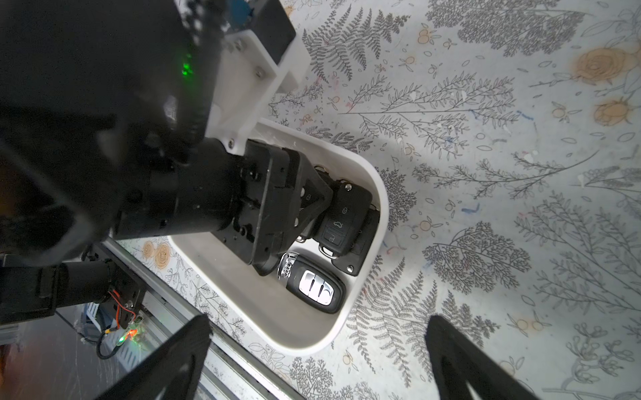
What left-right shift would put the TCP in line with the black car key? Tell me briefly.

For the black car key: 0.021 m right.

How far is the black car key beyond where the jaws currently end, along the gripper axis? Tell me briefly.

0.118 m more.

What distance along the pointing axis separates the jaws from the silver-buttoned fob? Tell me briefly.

0.102 m from the fingertips.

